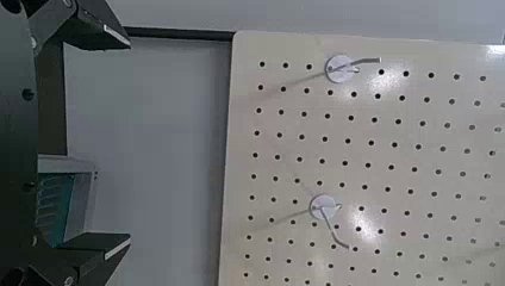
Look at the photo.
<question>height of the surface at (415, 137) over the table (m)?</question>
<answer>0.031 m</answer>
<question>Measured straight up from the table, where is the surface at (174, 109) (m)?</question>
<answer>0.000 m</answer>
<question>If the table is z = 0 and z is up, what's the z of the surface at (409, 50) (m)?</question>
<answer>0.030 m</answer>
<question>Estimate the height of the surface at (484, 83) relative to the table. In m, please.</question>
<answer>0.030 m</answer>
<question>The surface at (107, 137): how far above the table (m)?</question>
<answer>0.000 m</answer>
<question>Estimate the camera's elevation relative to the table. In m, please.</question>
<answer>0.364 m</answer>
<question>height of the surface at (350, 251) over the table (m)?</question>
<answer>0.031 m</answer>
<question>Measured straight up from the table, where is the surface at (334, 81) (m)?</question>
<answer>0.031 m</answer>
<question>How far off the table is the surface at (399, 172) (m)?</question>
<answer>0.031 m</answer>
